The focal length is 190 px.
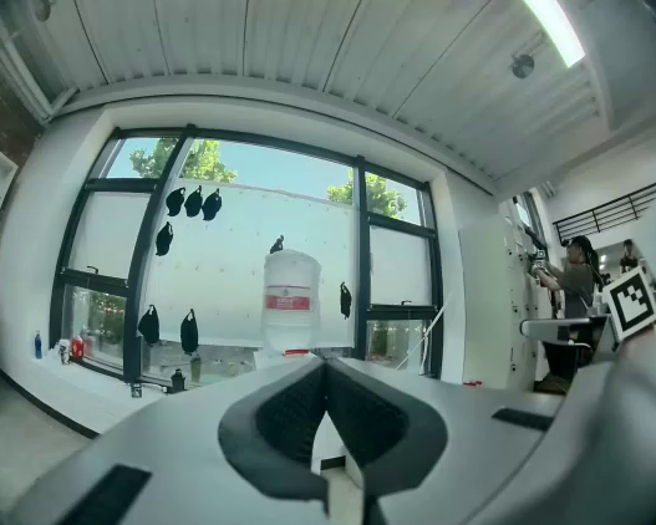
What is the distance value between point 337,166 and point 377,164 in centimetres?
46.5

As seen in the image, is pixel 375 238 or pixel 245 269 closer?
pixel 245 269

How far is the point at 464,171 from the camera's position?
1952mm

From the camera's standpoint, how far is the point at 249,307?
131.8 centimetres

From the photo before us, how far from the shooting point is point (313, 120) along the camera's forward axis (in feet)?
4.748

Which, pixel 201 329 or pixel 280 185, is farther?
pixel 280 185

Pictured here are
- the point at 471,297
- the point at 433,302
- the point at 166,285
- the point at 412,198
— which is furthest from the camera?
the point at 412,198

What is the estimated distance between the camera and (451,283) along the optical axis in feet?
5.586

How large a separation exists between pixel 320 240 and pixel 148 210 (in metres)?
1.457

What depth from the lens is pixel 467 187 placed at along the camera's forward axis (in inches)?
79.63

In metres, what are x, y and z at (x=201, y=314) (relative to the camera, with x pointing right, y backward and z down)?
(-0.933, -1.197, 0.383)

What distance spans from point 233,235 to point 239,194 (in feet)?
1.246

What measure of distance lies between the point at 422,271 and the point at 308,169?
1.560 metres

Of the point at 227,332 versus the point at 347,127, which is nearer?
the point at 227,332

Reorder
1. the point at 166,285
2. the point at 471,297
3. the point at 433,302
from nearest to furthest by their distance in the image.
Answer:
the point at 166,285, the point at 471,297, the point at 433,302

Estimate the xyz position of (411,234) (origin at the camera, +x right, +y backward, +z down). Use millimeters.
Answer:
(874, -1871, -293)

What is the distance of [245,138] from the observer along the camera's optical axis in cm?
156.1

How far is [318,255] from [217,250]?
81.2 centimetres

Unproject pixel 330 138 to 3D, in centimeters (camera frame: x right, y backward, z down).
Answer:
(3.1, -165.0, -121.8)

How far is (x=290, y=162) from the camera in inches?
67.41

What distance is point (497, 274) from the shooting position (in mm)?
1278

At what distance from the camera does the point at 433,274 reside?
1.846 metres

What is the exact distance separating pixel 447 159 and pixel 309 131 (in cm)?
160.3
